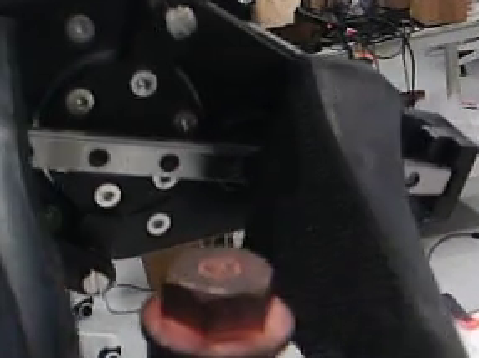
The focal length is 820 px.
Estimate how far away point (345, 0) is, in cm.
259.9
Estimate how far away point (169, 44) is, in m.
0.145
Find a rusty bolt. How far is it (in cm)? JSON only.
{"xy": [218, 288], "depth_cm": 9.8}
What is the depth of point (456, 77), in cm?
300.9
